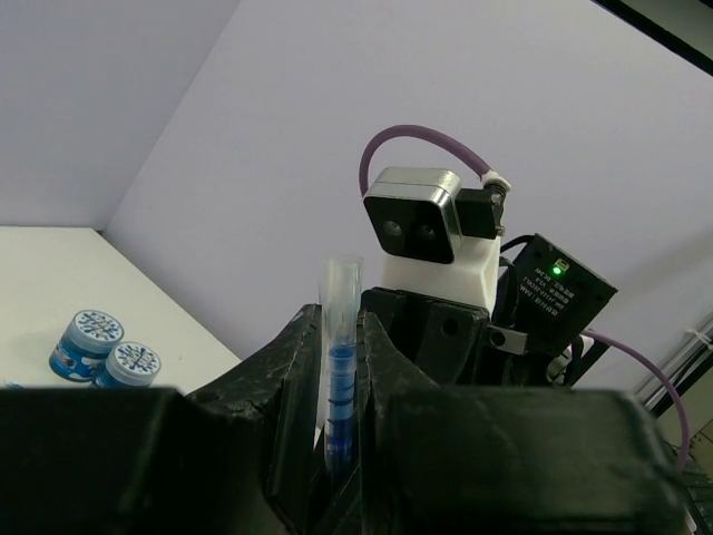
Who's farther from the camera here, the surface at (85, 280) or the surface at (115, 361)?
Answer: the surface at (85, 280)
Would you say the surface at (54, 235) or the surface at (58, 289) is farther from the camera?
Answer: the surface at (54, 235)
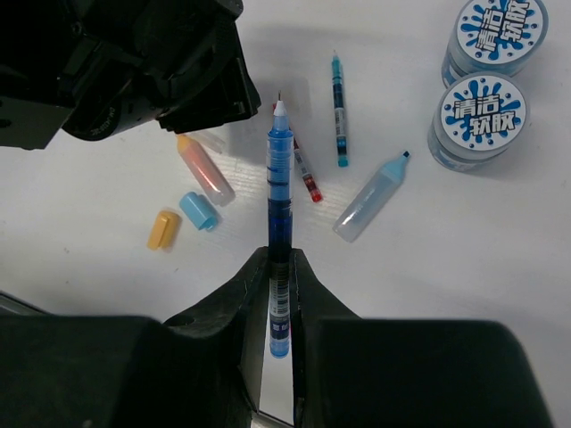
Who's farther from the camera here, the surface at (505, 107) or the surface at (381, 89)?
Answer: the surface at (381, 89)
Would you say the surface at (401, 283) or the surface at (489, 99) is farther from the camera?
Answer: the surface at (401, 283)
